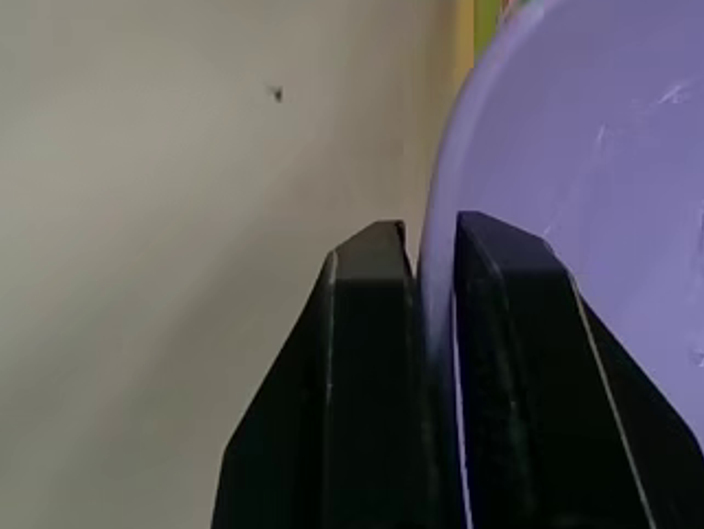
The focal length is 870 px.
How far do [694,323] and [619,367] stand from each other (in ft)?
0.23

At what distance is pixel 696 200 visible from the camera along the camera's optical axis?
13.2cm

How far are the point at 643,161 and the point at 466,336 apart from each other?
0.06m

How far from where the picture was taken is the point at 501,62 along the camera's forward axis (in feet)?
0.30

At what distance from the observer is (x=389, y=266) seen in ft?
0.26

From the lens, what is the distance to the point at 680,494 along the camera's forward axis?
0.06 metres

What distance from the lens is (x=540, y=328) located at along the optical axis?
71 millimetres

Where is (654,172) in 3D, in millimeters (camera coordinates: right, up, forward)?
(46, 14, 129)

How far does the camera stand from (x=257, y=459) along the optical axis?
0.222ft

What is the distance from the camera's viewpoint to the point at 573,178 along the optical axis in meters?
0.12

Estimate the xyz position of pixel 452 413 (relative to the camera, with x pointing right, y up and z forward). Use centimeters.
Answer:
(0.9, -1.3, 7.9)

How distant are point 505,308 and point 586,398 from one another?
0.033ft

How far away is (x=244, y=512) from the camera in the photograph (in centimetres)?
6.5

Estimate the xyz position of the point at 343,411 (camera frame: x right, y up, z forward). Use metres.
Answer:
(-0.001, -0.011, 0.067)

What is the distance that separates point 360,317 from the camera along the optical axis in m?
0.07

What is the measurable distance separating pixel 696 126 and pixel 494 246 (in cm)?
6.4
